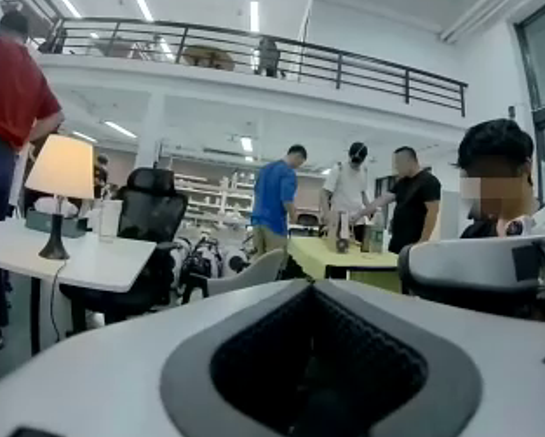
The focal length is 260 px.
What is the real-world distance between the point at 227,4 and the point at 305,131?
3.01 metres

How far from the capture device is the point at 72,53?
3.39 metres

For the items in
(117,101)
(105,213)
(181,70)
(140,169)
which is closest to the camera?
(105,213)

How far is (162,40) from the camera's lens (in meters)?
3.58

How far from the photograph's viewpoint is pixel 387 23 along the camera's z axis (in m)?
3.70

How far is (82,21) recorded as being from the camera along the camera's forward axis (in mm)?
3449

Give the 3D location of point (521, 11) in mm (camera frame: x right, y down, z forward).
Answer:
(3978, -3120, 2224)

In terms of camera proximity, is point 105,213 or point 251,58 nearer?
point 105,213

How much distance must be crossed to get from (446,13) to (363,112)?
3.04m

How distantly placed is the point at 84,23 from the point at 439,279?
19.590ft

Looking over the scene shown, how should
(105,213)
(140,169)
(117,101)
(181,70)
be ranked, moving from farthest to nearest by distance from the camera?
(117,101), (181,70), (140,169), (105,213)

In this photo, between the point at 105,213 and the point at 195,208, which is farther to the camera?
the point at 195,208

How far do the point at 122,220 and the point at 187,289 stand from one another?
0.77 m

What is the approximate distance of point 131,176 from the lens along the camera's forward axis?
1.73 meters

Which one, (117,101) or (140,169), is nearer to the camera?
(140,169)

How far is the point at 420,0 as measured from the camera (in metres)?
3.37

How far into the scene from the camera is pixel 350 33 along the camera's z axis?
3.70 metres

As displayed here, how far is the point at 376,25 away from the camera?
369.7cm

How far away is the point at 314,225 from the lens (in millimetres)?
3842

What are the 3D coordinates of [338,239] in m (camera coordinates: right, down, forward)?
(0.434, 0.147, 1.739)

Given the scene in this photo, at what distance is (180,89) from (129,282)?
3.57 metres

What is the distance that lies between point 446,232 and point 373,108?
2.59 metres

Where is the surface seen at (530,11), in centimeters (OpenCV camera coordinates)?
(411.7, -310.4, 214.3)
